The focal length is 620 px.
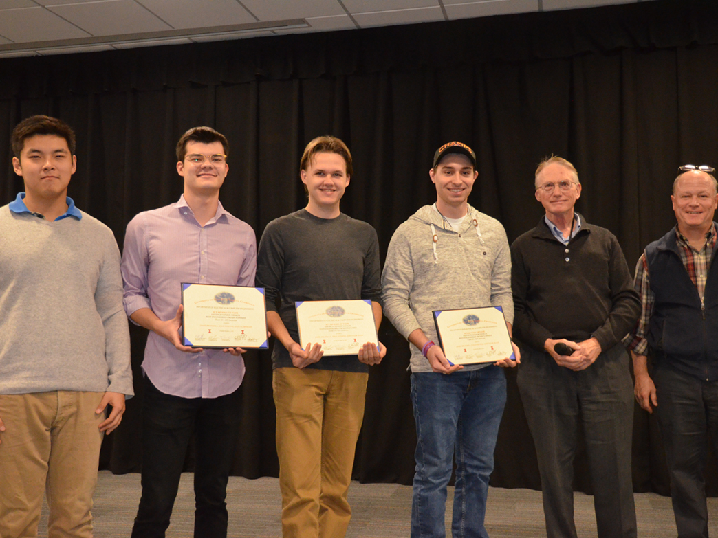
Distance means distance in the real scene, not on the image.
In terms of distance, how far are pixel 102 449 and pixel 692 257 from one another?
454 cm

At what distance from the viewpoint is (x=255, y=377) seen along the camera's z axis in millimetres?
4810

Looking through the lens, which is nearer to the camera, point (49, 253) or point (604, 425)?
point (49, 253)

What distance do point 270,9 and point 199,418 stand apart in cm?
315

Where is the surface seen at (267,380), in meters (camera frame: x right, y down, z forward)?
(-0.72, 0.88, 4.88)

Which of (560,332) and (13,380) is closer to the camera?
(13,380)

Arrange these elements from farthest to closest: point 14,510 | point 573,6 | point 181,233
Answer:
point 573,6
point 181,233
point 14,510

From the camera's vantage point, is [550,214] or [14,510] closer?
[14,510]

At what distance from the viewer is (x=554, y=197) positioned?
279 cm

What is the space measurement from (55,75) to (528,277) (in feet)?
15.0

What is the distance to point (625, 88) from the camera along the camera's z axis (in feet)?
14.5

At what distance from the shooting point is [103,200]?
5.37m

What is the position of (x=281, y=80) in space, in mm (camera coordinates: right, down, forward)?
(-628, -1529, 5024)

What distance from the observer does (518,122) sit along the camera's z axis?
4.64 metres

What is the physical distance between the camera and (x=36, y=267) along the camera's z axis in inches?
84.5

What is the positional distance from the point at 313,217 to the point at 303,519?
4.06 feet

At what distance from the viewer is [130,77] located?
5.26 meters

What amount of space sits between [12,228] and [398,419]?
10.4 ft

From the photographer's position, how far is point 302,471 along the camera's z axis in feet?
8.07

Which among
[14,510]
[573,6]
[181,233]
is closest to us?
[14,510]

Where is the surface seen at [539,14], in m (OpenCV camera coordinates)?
(1.32, -1.85, 4.50)

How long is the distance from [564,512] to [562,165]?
1.53 m

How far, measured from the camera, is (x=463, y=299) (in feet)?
8.63
